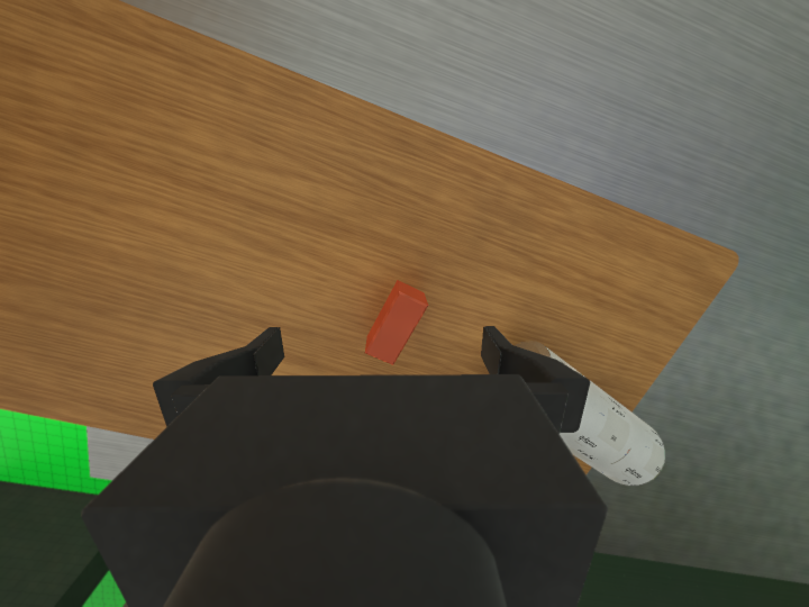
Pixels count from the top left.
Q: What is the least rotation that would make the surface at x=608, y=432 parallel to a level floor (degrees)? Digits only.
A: 20
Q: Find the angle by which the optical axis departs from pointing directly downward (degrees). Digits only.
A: 21
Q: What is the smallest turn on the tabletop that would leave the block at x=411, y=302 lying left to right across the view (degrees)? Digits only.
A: 62
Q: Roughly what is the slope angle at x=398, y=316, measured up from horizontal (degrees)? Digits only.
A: 0
